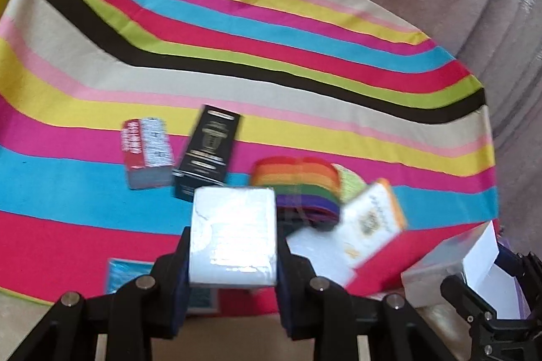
width (the small white glossy box) = 34 millimeters
